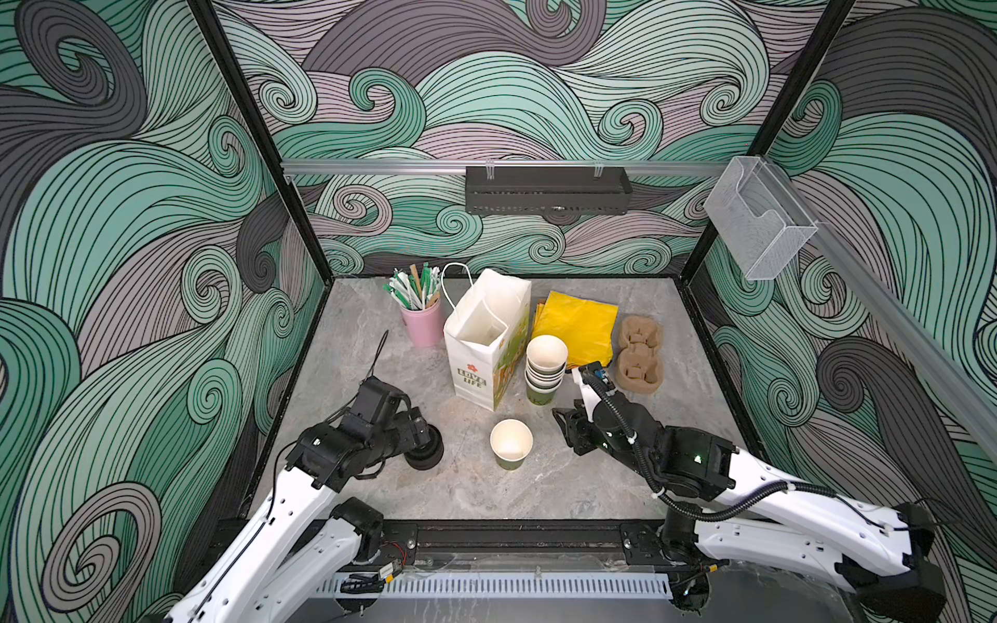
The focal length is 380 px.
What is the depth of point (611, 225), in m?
1.130
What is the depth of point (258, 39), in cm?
76.7
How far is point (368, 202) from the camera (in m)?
1.072
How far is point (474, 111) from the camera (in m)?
0.886
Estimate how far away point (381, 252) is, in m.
1.175
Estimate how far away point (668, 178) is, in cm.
101.6
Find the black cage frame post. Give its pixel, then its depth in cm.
(211, 21), 72.7 cm
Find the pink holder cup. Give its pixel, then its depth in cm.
(425, 327), 101.9 cm
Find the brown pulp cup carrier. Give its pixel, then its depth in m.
(640, 369), 0.972 m
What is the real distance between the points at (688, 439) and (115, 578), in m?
0.860
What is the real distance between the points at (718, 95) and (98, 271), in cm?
120.0
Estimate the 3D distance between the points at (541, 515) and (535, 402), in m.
0.243
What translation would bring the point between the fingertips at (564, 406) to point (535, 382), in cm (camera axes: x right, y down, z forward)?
-4.1, -2.2, 12.1
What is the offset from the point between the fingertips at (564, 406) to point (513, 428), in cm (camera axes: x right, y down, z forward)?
-9.1, 6.7, 8.2
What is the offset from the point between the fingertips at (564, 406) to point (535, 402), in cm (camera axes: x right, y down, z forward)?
-3.0, 4.3, 20.5
